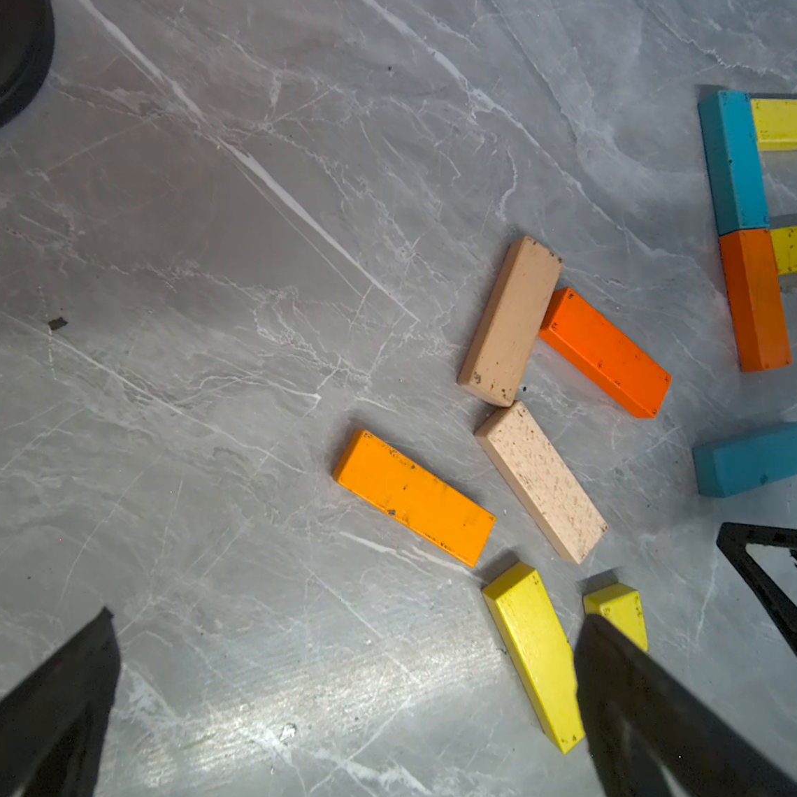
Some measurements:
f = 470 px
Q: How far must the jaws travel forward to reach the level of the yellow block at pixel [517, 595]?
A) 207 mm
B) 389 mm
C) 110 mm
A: C) 110 mm
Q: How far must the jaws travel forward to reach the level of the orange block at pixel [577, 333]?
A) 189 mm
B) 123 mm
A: A) 189 mm
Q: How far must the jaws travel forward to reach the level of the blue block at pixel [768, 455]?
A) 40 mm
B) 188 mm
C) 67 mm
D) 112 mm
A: B) 188 mm
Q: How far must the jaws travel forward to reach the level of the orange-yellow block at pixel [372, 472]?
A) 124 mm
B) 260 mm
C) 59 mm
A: A) 124 mm
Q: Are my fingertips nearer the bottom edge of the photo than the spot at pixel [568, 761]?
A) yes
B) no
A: B) no
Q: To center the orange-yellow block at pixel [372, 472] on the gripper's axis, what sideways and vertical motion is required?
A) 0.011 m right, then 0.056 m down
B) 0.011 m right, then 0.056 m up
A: A) 0.011 m right, then 0.056 m down
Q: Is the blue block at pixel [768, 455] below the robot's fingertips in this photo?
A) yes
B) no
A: B) no
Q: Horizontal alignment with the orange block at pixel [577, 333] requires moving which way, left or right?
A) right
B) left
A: A) right
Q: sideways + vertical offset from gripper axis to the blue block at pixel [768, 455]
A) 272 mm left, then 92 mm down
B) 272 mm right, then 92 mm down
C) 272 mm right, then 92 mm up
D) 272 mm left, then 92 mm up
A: B) 272 mm right, then 92 mm down
